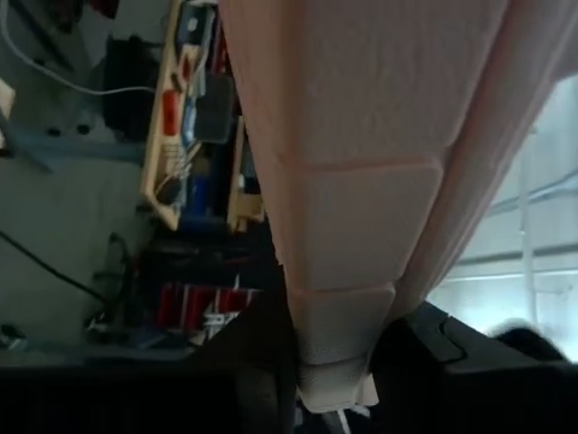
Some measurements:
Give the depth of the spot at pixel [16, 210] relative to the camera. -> 199 cm
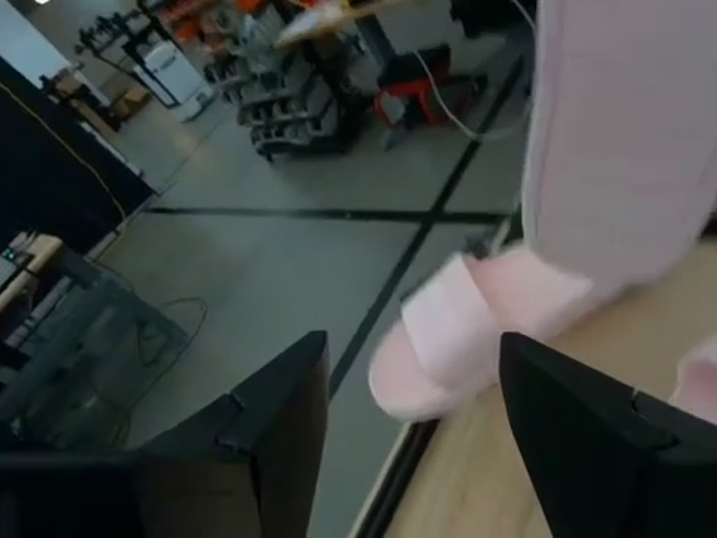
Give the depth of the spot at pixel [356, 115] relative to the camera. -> 320 cm
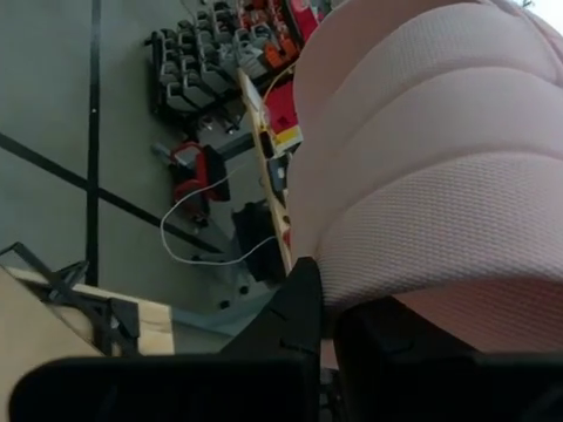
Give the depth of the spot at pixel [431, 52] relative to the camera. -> 10 cm
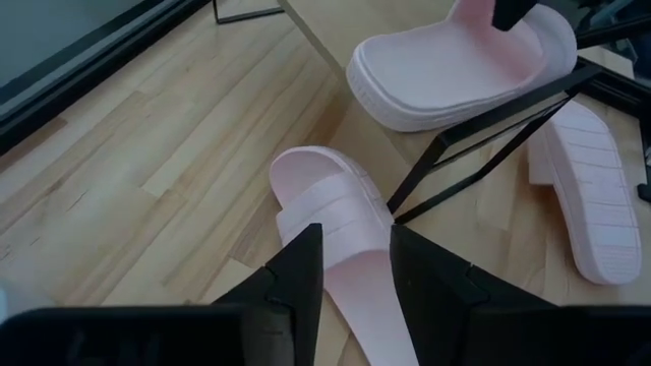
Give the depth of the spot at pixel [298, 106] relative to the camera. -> 45 cm
